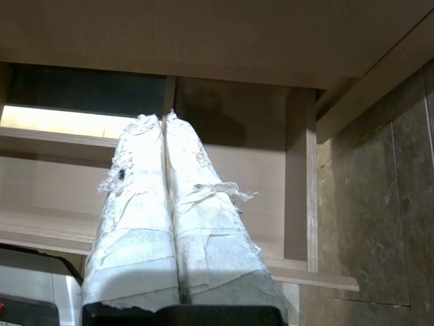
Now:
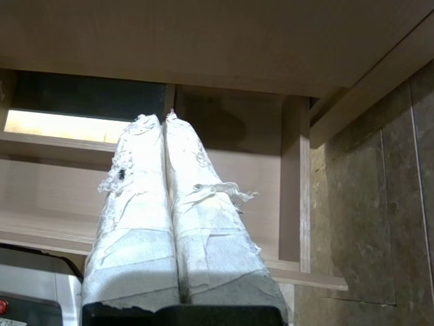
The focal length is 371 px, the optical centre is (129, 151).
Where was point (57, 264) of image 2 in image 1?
[54, 264]
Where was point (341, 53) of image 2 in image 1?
[351, 40]
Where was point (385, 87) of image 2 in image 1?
[396, 77]
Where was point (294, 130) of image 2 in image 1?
[300, 124]
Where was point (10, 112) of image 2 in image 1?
[6, 107]
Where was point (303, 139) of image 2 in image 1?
[309, 133]
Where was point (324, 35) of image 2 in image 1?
[334, 20]
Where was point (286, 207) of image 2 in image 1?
[292, 204]
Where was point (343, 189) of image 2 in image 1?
[351, 185]
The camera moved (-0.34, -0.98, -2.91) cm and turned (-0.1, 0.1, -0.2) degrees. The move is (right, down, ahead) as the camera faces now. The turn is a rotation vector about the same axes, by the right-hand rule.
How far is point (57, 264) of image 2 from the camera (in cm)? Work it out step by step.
Same point in image 1: (54, 264)
Lens distortion: small
Corrected for the turn = (54, 264) rotated by (0.1, -0.1, 0.2) degrees = (53, 263)
Disparity in x = 53 - 57 = -4 px, too small to triangulate
Depth by eye ≈ 78.7 cm
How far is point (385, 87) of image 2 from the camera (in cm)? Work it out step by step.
Same point in image 1: (396, 77)
Lens distortion: too large to triangulate
Depth by eye ≈ 61.2 cm
